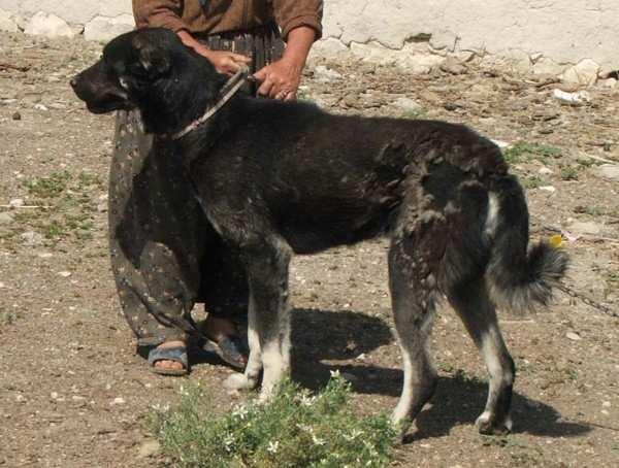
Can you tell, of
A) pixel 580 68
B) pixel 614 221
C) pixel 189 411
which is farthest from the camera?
pixel 580 68

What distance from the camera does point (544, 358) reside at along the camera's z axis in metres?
6.09

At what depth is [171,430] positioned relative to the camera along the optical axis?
4527 mm

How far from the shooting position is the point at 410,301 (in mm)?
4945

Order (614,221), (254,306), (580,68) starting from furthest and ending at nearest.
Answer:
(580,68)
(614,221)
(254,306)

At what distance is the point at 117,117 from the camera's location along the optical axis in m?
5.70

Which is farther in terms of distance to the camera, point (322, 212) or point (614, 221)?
point (614, 221)

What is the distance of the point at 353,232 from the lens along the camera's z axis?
5180 millimetres

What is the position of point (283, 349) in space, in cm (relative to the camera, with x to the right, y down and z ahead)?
(-11, 49, 529)

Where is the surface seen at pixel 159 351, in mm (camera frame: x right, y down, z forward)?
(-686, 535, 5715)

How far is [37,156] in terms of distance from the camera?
28.1ft

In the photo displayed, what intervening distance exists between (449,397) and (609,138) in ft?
14.5

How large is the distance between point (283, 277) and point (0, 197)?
3.21 meters

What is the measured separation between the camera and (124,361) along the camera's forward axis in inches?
227

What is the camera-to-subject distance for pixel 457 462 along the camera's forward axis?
4930 mm

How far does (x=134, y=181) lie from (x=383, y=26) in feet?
17.5

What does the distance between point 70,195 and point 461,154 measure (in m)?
3.74

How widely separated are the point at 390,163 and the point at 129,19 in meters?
6.33

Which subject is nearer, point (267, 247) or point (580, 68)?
point (267, 247)

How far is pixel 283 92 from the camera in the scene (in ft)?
18.3

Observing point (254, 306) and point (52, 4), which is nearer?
point (254, 306)

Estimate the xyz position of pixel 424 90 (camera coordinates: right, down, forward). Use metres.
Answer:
(0.94, -1.17, 10.19)

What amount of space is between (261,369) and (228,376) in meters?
0.21
